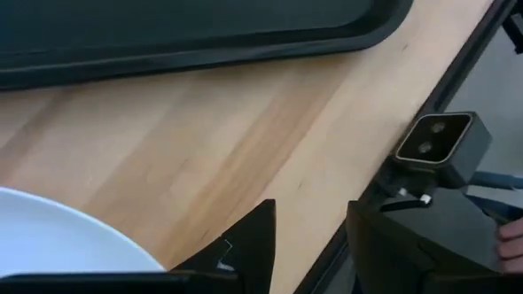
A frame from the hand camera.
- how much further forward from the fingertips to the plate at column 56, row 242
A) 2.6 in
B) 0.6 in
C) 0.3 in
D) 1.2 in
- D
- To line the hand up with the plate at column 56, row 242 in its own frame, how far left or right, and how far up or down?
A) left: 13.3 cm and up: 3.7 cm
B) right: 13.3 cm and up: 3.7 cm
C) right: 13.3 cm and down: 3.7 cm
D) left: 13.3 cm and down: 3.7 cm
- D
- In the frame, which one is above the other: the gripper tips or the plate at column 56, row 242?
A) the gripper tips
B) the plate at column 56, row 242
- A
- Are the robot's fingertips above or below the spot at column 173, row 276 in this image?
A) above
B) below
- A
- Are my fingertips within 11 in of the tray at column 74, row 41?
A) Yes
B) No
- A
